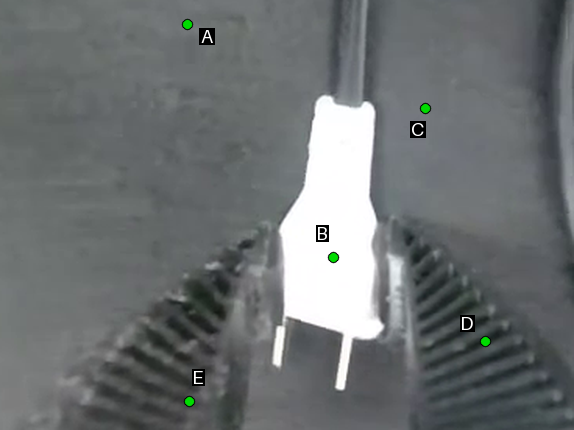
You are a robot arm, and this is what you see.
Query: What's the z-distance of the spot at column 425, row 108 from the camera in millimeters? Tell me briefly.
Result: Close to 108 millimetres.
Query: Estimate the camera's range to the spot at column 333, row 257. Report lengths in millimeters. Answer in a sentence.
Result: The camera is 124 millimetres from the spot at column 333, row 257.
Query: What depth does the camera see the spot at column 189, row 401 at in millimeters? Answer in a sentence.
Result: I'd estimate 93 millimetres.
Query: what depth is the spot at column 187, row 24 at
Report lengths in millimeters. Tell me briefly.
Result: 105 millimetres.
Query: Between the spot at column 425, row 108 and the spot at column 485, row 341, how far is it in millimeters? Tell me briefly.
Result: Looks like 37 millimetres.
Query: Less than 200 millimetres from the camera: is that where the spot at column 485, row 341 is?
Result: yes
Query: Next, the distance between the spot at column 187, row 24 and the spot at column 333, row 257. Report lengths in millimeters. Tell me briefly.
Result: Around 47 millimetres.
